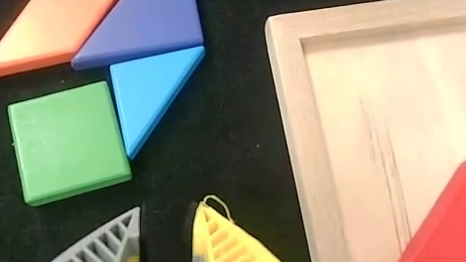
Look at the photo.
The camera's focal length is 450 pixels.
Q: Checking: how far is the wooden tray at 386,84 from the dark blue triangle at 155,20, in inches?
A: Approx. 3.3 in.
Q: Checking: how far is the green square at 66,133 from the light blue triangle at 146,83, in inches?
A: Approx. 1.2 in.
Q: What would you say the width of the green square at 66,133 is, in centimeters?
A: Approx. 3.3 cm.
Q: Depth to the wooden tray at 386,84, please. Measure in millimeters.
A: Approx. 161 mm.
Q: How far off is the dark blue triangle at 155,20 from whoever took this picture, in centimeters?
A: Approx. 15.6 cm.
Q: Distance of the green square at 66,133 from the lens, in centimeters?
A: Approx. 14.6 cm.
